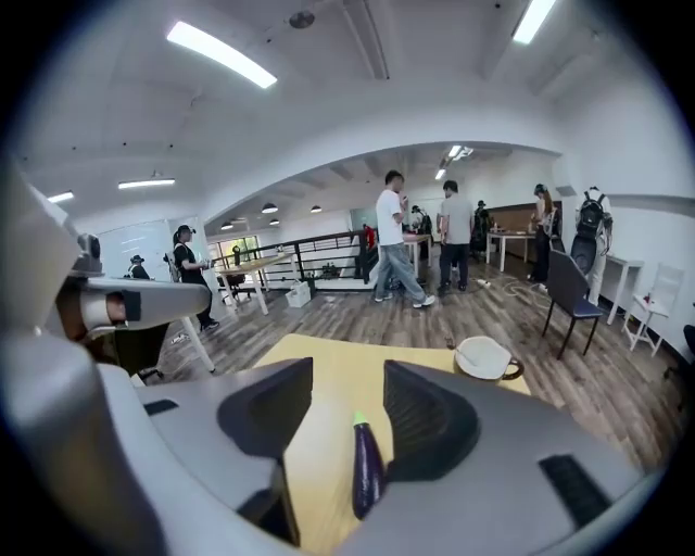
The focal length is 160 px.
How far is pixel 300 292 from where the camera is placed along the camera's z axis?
2.471 m

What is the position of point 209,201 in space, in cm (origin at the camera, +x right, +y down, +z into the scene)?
(-385.1, -211.3, 338.6)

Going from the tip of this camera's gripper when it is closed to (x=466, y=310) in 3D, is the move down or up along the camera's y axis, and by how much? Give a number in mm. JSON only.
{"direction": "down", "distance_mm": 315}

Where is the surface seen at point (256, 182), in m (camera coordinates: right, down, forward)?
(-1.915, -1.963, 2.798)

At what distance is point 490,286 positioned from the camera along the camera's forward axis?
217.2cm

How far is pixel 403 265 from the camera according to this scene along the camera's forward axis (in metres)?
1.847

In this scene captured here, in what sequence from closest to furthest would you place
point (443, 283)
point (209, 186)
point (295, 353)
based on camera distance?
point (295, 353) < point (443, 283) < point (209, 186)

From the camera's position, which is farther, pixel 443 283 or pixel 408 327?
pixel 443 283

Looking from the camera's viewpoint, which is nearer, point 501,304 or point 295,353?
point 295,353

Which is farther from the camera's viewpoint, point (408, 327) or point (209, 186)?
point (209, 186)

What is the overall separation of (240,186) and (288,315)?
10.097 ft

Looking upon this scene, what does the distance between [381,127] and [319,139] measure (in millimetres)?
1022

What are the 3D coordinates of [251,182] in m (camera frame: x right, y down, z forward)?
(-2.077, -2.013, 2.836)

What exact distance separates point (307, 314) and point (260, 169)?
2.985m

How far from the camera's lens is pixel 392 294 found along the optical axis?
95.13 inches

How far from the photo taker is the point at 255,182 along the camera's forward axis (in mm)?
2806

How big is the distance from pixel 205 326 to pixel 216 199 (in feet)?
10.493

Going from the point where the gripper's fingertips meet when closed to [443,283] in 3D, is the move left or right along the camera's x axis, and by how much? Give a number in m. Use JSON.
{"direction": "right", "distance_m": 1.459}

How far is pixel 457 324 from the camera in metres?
1.485

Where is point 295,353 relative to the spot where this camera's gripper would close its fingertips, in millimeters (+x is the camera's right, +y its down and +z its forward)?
(-144, 153, 311)

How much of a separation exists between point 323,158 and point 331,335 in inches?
104.99

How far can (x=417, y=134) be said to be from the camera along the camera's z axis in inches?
70.77

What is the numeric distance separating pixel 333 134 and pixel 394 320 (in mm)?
2921

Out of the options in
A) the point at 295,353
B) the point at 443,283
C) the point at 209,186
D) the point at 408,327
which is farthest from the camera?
the point at 209,186

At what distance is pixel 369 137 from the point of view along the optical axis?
2.007 metres

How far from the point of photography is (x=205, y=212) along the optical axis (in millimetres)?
3548

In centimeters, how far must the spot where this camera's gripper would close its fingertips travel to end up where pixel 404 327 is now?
164.8
